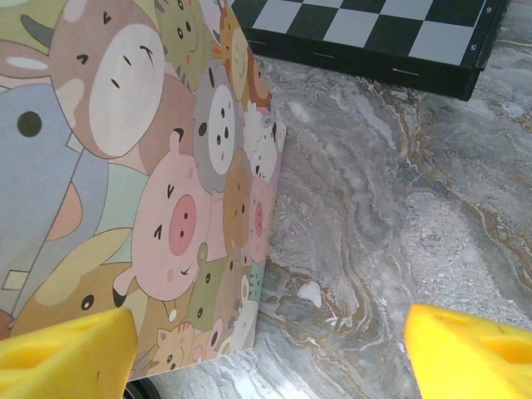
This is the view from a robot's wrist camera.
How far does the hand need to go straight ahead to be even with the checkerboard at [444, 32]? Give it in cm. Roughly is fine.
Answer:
24 cm along the approach axis.
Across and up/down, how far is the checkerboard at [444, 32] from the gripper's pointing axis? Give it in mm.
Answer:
It's 151 mm to the right and 84 mm up.
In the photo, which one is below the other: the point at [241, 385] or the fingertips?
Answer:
The point at [241, 385] appears below the fingertips in the photo.
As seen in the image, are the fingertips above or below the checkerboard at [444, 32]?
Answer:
The fingertips appear below the checkerboard at [444, 32] in the image.
